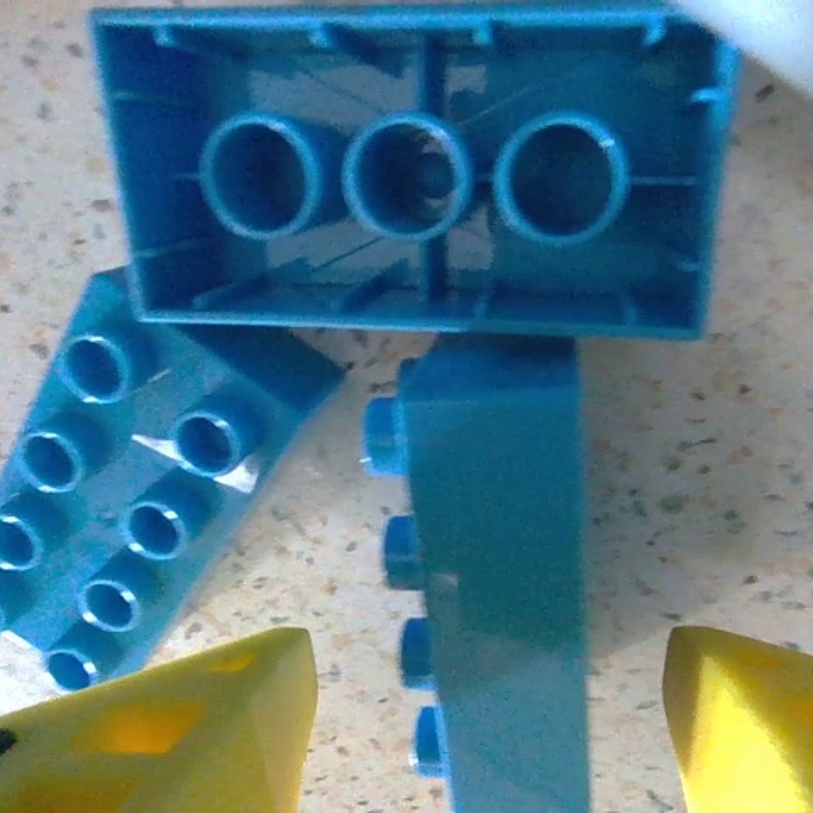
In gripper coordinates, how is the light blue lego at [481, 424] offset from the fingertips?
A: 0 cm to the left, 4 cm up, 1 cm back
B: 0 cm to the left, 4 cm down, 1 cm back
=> A
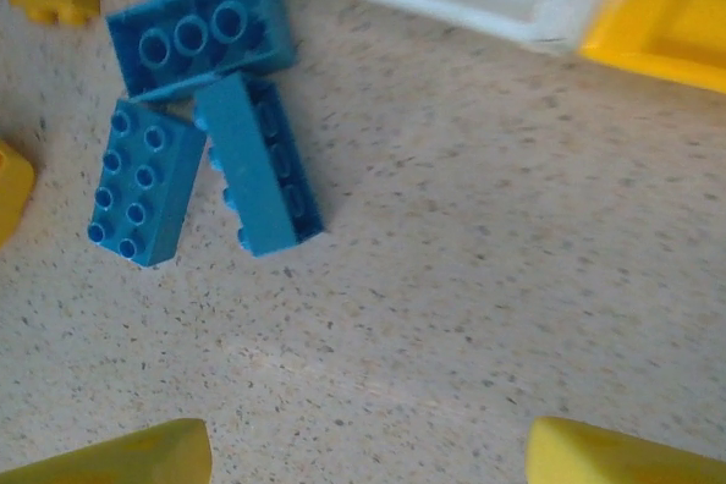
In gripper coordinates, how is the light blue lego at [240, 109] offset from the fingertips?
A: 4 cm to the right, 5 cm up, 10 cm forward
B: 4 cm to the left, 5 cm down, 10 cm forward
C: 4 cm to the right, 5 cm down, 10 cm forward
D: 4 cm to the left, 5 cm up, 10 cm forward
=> D
